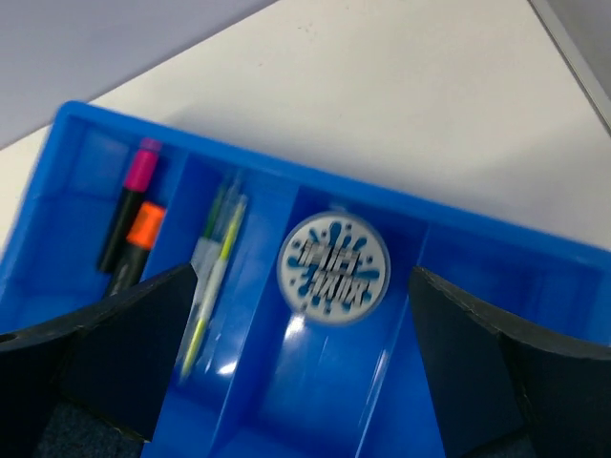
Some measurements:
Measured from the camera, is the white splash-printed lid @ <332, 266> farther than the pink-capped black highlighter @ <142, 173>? No
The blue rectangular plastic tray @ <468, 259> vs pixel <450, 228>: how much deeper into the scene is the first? 6.1 cm
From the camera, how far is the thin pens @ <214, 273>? 28.6 cm
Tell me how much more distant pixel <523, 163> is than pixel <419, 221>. 6.2 cm
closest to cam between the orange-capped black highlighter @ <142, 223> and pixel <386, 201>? Pixel <386, 201>
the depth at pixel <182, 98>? 32.8 cm
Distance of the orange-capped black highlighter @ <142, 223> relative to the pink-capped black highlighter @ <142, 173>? 4.1 cm
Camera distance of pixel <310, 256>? 21.0 cm
